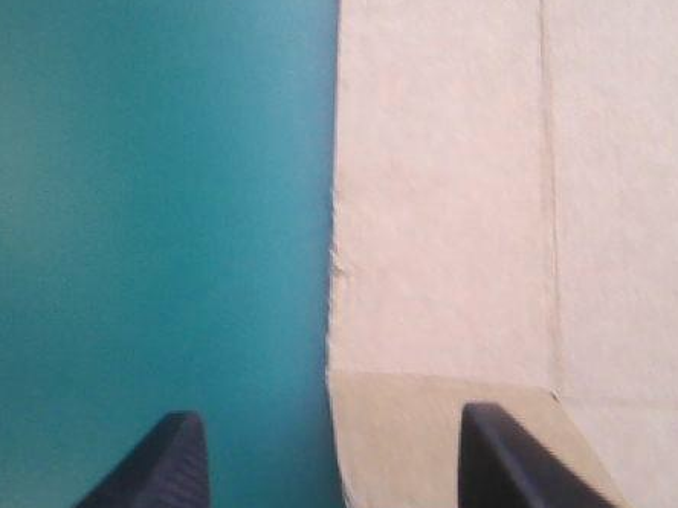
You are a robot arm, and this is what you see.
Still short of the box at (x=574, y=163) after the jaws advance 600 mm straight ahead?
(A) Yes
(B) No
B
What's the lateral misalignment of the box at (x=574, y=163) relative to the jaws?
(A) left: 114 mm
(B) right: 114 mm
B
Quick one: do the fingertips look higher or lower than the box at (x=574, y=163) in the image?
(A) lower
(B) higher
A
